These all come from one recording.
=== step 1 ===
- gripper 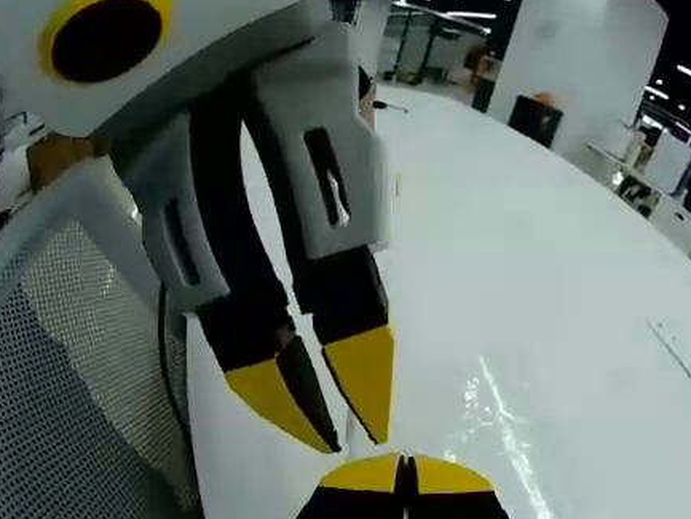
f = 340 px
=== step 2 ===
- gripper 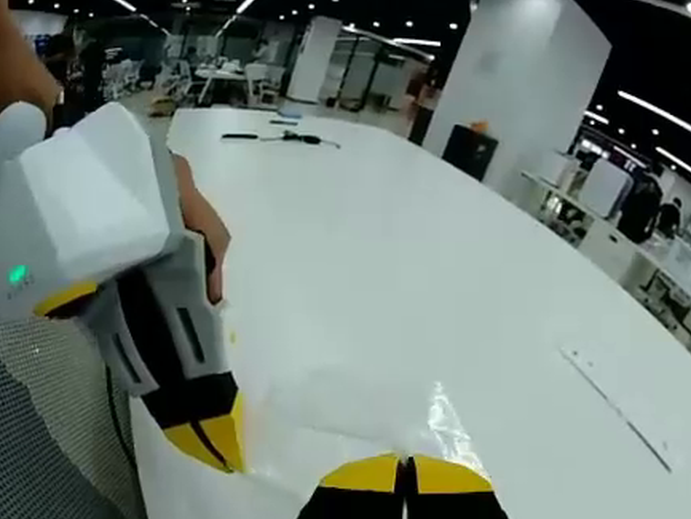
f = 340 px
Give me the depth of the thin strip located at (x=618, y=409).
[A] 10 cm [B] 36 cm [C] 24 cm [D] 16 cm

B

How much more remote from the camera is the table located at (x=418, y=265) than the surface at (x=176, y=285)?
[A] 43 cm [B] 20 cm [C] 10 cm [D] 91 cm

A

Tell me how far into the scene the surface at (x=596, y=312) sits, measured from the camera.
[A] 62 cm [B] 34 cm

A

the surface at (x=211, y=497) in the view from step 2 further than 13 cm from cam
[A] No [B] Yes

B

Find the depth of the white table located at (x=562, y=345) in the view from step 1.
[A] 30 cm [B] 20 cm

A

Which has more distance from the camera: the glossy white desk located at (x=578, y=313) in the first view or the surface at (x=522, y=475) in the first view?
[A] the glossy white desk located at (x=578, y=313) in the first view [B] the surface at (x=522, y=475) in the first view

A

